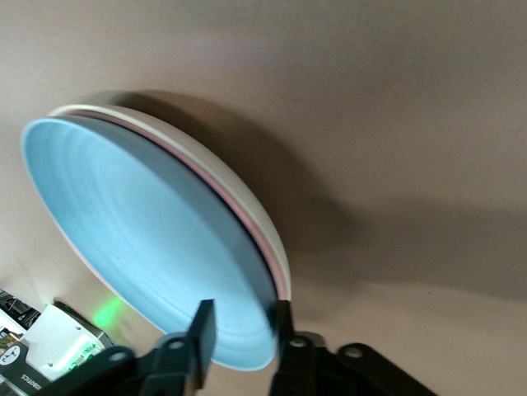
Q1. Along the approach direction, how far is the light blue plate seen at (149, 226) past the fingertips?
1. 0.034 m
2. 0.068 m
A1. 2. 0.068 m

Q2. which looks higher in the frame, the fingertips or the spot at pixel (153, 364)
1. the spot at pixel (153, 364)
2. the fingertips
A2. 2. the fingertips

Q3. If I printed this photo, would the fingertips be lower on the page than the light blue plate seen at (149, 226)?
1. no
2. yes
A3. 2. yes

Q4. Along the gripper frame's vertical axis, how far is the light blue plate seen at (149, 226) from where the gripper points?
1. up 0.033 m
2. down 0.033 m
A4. 1. up 0.033 m

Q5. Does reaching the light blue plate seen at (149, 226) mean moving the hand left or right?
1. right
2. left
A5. 2. left

